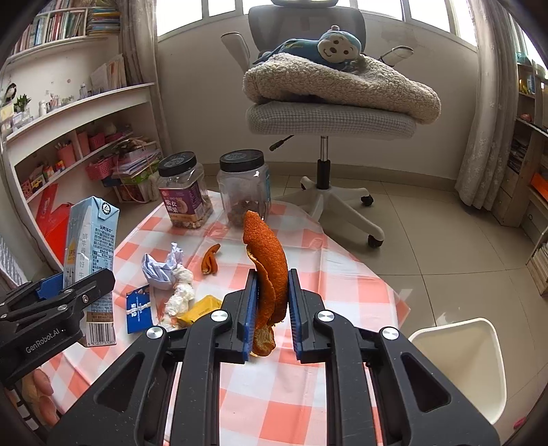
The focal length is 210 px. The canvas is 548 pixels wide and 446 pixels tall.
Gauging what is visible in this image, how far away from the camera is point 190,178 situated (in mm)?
422

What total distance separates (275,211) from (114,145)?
50.12 inches

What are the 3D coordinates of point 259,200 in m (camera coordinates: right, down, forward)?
(-0.030, -0.049, 0.441)

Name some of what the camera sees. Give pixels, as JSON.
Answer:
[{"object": "white open bin", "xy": [459, 360]}, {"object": "orange-and-white checked tablecloth", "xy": [281, 412]}]

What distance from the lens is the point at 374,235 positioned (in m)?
0.71

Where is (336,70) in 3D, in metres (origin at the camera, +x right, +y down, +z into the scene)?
(0.145, -0.358, 0.382)

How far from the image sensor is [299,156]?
4.112 feet

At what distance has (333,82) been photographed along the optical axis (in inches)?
15.22

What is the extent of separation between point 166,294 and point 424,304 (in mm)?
727

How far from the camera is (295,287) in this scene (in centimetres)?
9.7

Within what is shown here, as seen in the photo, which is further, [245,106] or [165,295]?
[245,106]

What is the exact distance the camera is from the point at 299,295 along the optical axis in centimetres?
9.1

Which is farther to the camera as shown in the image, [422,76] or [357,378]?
[422,76]

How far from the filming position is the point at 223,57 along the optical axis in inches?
36.39

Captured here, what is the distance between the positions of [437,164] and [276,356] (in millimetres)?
1444

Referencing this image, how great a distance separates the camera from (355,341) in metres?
0.06

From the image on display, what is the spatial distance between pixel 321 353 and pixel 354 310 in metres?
0.27
